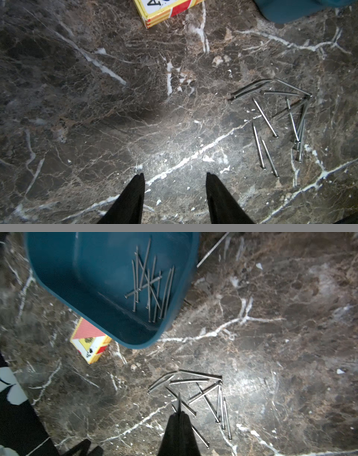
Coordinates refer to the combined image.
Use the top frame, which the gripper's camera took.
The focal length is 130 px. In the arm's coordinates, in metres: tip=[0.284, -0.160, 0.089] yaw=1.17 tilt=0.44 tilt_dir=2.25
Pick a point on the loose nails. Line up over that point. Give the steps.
Loose nails: at (264, 117)
Where the gripper would land: (163, 144)
Offset right in the image ≈ 0.155 m
Offset up in the image ≈ 0.030 m
Image right, in the arm's axes = (cos(yaw), sin(yaw)) = (cos(1.17), sin(1.17)) = (0.390, 0.921)
Image up, in the arm's axes = (-sin(yaw), cos(yaw)) = (-0.921, 0.390)
Move = offset right · image right + offset up · image up = 0.155 · (0.390, 0.921) + 0.030 · (-0.921, 0.390) = (0.033, 0.154) m
New position = tip + move = (0.284, -0.160) + (0.033, 0.154) = (0.317, -0.006) m
Length of the move = √(0.033² + 0.154²) = 0.157 m
Already lined up (within 0.02 m)? 0.157 ≥ 0.02, so no
